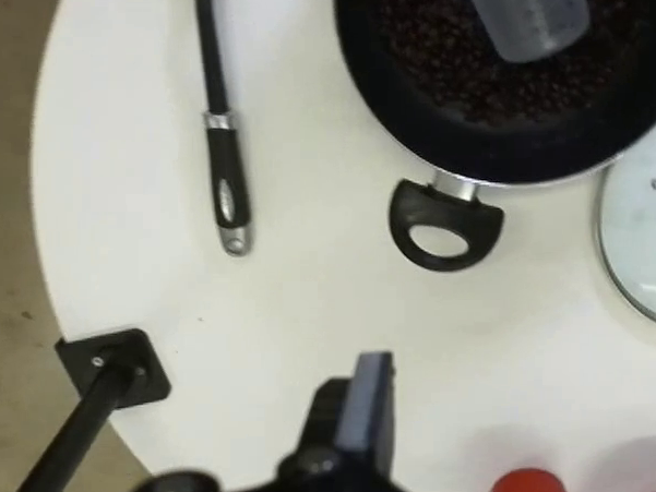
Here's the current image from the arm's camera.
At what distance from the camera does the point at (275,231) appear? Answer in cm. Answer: 69.1 cm.
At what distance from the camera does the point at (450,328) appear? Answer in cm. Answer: 70.3 cm.
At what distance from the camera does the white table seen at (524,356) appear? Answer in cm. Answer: 70.4 cm.
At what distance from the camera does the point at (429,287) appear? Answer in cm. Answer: 69.0 cm.
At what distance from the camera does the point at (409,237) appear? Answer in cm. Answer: 56.3 cm.
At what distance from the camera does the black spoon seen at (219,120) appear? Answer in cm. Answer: 63.1 cm.
